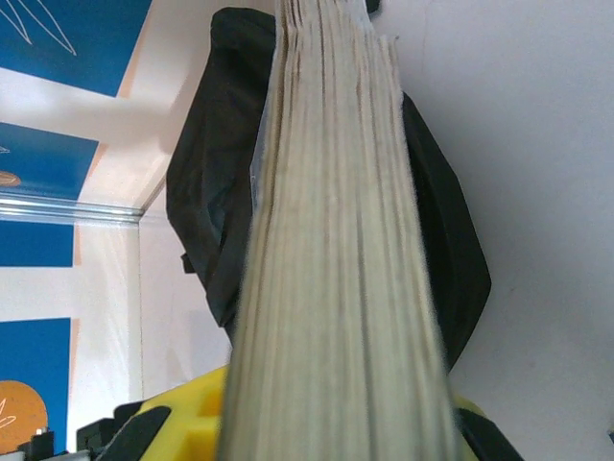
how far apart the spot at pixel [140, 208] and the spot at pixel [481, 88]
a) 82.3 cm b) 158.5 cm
a)
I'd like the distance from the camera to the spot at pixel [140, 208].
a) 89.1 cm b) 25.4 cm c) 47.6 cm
a)
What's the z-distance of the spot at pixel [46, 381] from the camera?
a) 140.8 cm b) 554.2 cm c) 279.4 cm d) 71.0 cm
d)
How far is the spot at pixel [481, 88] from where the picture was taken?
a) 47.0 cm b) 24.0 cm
b)
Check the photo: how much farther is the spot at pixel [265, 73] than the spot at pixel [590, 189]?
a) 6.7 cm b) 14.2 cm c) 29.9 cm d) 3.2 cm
b)
